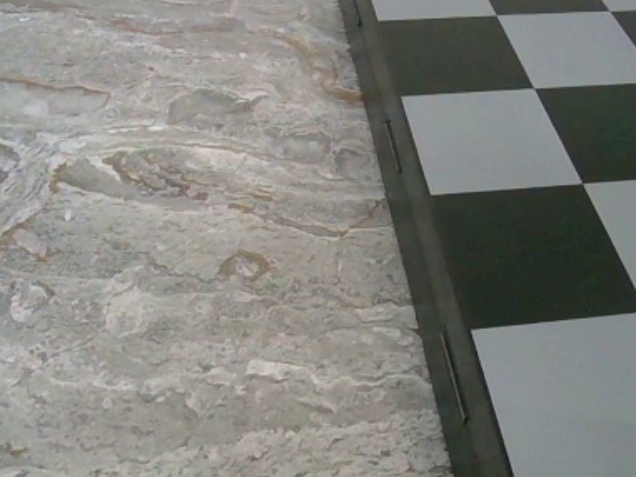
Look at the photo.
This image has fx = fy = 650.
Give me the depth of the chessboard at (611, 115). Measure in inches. 7.2 inches
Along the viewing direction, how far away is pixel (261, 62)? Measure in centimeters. 26.7 centimeters
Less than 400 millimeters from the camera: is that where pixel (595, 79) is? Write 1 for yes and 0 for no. 1
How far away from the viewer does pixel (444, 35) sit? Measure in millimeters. 208 millimeters
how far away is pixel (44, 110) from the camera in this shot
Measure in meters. 0.246 meters
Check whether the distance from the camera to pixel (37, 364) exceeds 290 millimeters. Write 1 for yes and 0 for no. 0
